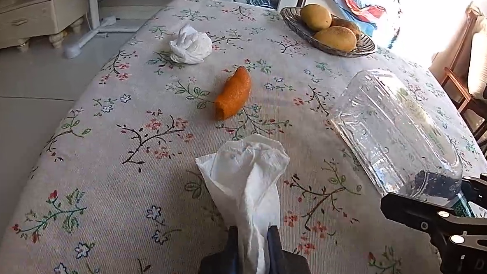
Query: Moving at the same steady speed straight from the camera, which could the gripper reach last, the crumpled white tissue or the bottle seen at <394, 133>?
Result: the crumpled white tissue
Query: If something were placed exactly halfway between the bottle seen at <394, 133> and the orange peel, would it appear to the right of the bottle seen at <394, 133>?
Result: no
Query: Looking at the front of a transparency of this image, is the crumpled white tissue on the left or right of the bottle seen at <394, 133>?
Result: left
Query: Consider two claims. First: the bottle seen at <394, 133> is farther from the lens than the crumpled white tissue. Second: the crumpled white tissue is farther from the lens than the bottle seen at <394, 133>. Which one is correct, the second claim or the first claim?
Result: the second claim
